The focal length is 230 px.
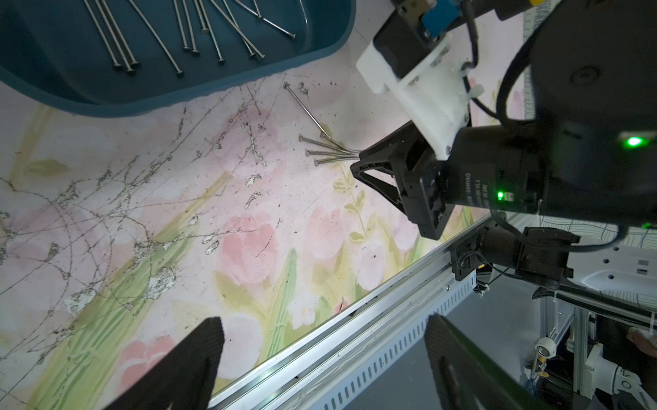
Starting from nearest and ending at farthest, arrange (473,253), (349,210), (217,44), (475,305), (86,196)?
(86,196), (217,44), (349,210), (473,253), (475,305)

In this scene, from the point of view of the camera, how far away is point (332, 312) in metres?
0.305

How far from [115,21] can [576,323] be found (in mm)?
1510

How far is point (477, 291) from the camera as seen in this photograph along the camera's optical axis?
489 mm

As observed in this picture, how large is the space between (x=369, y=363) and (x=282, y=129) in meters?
0.333

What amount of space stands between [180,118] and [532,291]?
90.3 cm

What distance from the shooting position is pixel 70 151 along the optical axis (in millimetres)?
170

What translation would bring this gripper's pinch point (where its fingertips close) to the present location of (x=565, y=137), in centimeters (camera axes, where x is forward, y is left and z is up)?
(0.1, -10.1, 7.5)

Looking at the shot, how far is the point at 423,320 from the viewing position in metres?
0.399

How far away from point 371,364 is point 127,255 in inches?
13.23

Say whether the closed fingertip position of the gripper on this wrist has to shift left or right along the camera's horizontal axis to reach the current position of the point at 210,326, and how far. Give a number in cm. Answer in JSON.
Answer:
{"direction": "left", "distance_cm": 4.3}

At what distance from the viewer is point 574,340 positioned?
0.961m

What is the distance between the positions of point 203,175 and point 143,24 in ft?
0.385

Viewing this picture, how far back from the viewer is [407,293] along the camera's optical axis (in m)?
0.379

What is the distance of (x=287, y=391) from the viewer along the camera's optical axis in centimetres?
27.9

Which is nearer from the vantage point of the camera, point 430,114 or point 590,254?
point 430,114

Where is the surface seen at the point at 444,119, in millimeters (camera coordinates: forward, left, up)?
(161, -84, 52)

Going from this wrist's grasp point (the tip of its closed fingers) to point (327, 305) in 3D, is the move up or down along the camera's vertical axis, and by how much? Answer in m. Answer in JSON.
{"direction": "down", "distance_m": 0.078}

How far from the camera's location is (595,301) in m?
0.587

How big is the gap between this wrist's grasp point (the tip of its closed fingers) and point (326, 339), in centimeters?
24.1

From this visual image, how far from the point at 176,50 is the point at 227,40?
1.76 inches

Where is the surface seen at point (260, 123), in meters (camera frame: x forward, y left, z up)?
(0.238, 0.065, 0.074)

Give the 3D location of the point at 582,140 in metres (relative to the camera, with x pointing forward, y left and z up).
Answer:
(0.091, -0.103, 0.022)

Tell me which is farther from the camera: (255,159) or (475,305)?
(475,305)

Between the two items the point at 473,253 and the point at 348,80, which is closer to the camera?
the point at 348,80

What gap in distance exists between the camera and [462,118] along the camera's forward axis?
0.569 feet

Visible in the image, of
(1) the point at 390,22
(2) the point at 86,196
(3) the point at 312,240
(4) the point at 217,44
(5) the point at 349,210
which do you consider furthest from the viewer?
(5) the point at 349,210
